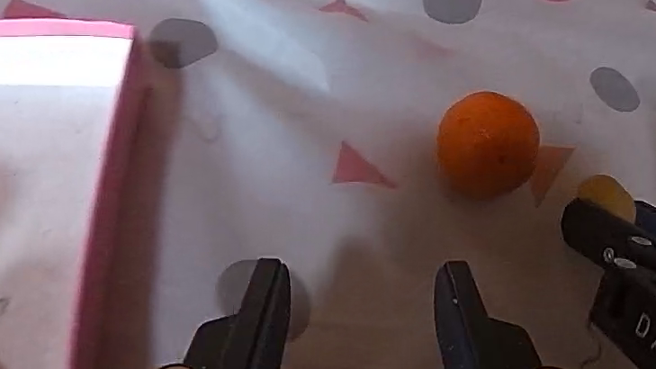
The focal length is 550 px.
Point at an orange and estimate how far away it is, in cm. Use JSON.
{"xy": [486, 132], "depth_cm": 19.2}
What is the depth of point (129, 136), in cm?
18.2
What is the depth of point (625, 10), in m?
0.29
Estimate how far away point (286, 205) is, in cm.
18.9
